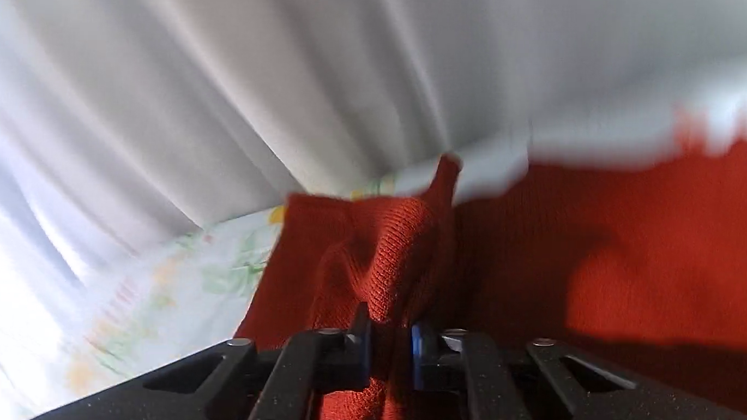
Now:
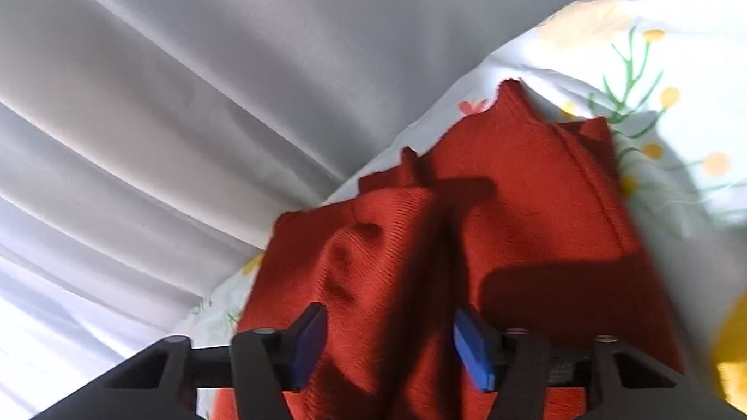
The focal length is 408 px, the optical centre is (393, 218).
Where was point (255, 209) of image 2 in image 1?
[329, 140]
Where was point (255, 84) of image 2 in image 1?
out of view
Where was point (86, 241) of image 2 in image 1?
[83, 108]
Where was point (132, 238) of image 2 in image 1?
[144, 123]
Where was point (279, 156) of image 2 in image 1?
[389, 87]
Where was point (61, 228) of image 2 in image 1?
[59, 80]
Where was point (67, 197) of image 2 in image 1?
[84, 42]
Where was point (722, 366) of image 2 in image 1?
out of view
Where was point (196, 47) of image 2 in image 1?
out of view
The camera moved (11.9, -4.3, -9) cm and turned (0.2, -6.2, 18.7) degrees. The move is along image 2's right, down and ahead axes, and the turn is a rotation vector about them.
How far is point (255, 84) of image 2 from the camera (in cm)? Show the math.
Match in image 1: out of view, so can't triangulate
Estimated depth ≈ 35.2 cm
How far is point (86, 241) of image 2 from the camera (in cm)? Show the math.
Match in image 1: (83, 108)
Lens distortion: too large to triangulate
Estimated depth ≈ 45.8 cm
